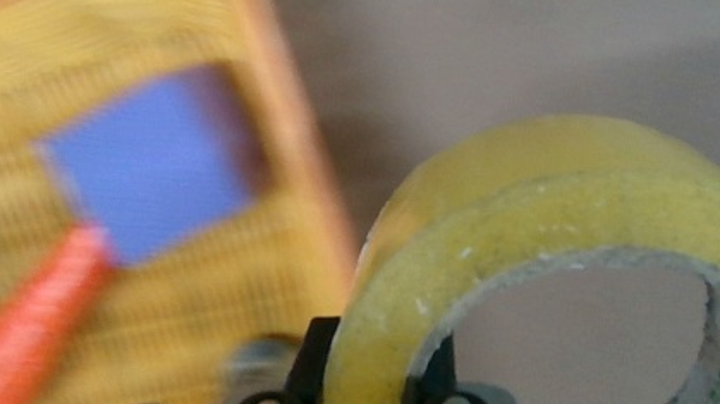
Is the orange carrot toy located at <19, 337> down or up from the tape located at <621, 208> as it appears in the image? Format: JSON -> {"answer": "down"}
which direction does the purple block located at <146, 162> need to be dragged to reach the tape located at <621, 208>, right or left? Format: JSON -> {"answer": "right"}
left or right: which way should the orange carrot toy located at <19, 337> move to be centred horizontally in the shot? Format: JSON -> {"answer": "right"}
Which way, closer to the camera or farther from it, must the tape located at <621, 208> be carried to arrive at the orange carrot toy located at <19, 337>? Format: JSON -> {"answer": "farther"}
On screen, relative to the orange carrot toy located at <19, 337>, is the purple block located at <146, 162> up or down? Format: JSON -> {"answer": "up"}
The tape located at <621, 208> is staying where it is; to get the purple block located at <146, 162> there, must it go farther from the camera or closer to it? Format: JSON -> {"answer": "closer"}
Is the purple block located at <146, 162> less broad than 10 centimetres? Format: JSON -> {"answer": true}
